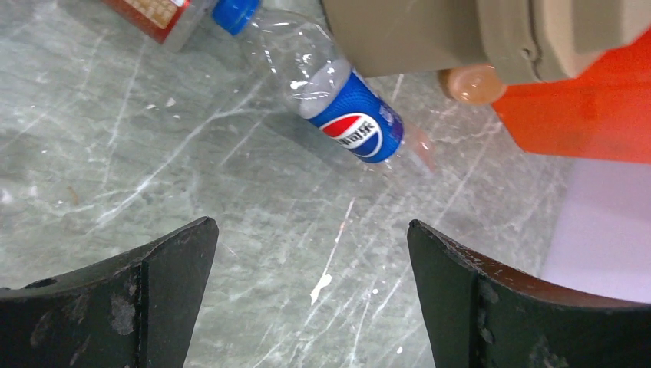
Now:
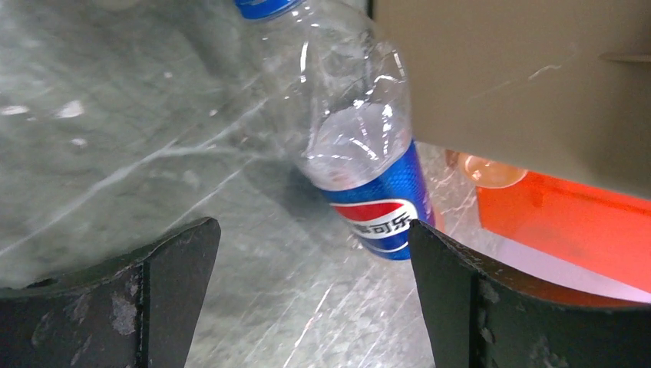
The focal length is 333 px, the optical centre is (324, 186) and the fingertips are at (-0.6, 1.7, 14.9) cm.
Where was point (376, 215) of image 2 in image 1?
[345, 127]
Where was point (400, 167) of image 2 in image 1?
[347, 92]
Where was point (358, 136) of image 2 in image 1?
[313, 81]
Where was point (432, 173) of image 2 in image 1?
[430, 106]
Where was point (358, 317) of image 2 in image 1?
[390, 227]
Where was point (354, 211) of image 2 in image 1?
[331, 129]
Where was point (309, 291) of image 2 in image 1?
[335, 201]
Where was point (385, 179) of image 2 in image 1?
[339, 101]
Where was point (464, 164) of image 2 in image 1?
[453, 90]
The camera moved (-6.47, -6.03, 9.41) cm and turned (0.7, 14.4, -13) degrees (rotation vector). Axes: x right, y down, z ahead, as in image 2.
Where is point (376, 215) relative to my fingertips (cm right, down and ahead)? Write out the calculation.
Match in image 1: (345, 127)
Lens distortion: small
Without the rotation = (345, 127) rotated by (-0.7, -14.4, 13) degrees = (274, 127)
Parallax in x = 274 − 376 = -102 px
Pixels from centre = 274 − 324 = -50 px
Depth = (focal length × move right − pixels from centre × move ahead) / parallax = (333 × (-6.47) − (-50) × 9.41) / (-102) = (-2154.51 − (-470.5)) / (-102) = -1684.01 / (-102) = 16.5 cm
Right of the camera = (x − centre x) × depth / focal length = (376 − 324) × 16.5 / 333 = 2.6 cm
Down from the camera = (y − centre y) × depth / focal length = (215 − 186) × 16.5 / 333 = 1.4 cm
From the fingertips = (right, down, depth) − fingertips = (2.6, 1.4, 16.5) − (-0.6, 1.7, 14.9) = (3.2, -0.3, 1.6) cm
Between the fingers? maybe
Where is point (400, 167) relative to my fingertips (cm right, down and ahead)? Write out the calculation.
Match in image 1: (347, 92)
Lens distortion: small
Without the rotation = (347, 92) rotated by (-0.7, -14.4, 13) degrees = (284, 94)
Parallax in x = 284 − 400 = -116 px
Pixels from centre = 284 − 324 = -40 px
Depth = (focal length × move right − pixels from centre × move ahead) / parallax = (333 × (-6.47) − (-40) × 9.41) / (-116) = (-2154.51 − (-376.4)) / (-116) = -1778.11 / (-116) = 15.3 cm
Right of the camera = (x − centre x) × depth / focal length = (400 − 324) × 15.3 / 333 = 3.5 cm
Down from the camera = (y − centre y) × depth / focal length = (167 − 186) × 15.3 / 333 = -0.9 cm
From the fingertips = (right, down, depth) − fingertips = (3.5, -0.9, 15.3) − (-0.6, 1.7, 14.9) = (4.1, -2.6, 0.4) cm
Between the fingers? no
